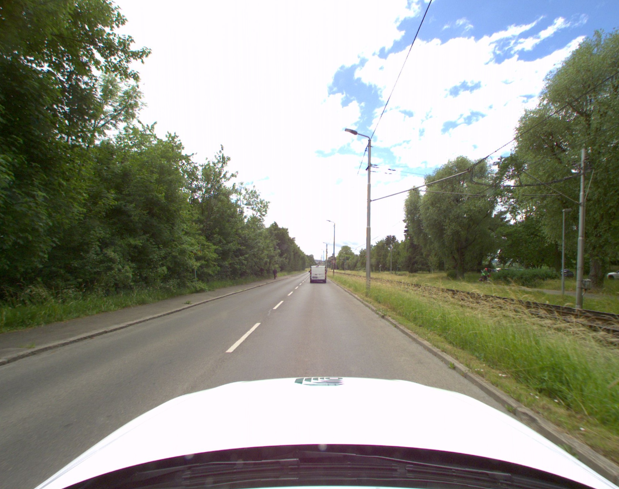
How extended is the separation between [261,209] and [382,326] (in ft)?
114

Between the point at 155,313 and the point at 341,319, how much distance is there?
631cm

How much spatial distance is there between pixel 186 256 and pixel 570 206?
89.6ft

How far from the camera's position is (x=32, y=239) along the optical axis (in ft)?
26.0

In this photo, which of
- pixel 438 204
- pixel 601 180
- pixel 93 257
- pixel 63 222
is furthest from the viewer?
pixel 438 204

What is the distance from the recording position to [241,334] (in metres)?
6.69

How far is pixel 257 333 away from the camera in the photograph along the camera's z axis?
6768 mm

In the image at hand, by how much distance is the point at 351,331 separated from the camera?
696cm

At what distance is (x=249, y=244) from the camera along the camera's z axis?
29724 mm

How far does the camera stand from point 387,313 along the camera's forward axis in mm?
8764

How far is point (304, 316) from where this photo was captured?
911cm

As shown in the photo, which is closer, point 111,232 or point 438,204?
point 111,232

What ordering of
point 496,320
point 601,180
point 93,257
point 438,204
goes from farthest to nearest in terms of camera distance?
point 438,204 → point 601,180 → point 93,257 → point 496,320

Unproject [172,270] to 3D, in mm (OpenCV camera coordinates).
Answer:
(-6984, 1328, 15076)

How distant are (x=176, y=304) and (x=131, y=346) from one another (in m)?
6.87

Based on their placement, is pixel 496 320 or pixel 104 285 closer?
pixel 496 320

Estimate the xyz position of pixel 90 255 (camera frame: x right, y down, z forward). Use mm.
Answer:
(-7560, 406, 10315)

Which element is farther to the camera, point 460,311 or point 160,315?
point 160,315

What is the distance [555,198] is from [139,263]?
27569 mm

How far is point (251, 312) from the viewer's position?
10233mm

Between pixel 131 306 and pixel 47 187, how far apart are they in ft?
16.5

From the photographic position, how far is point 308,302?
13.0 meters

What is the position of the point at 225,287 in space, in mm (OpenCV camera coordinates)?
(-6536, 3317, 22777)
